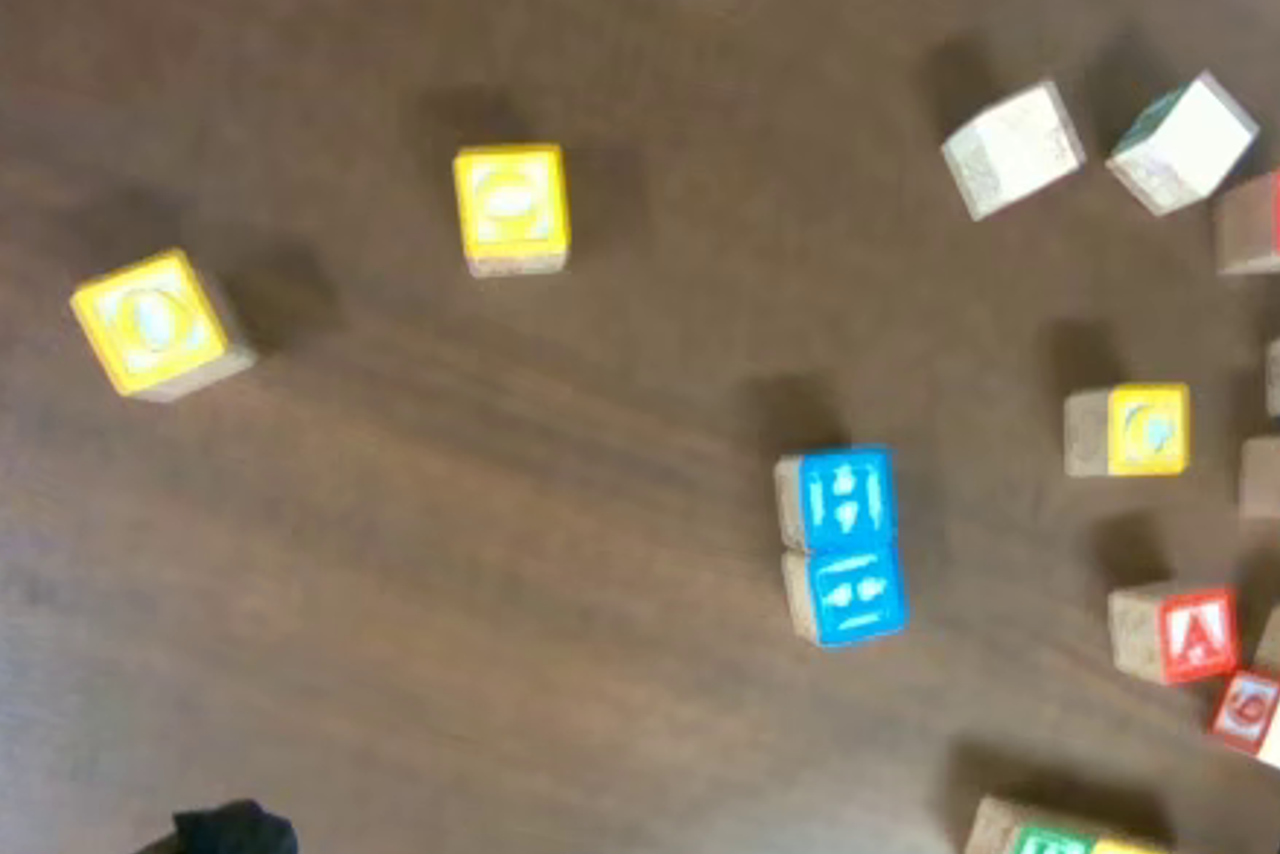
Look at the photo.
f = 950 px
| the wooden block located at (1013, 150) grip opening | 4.1 cm |
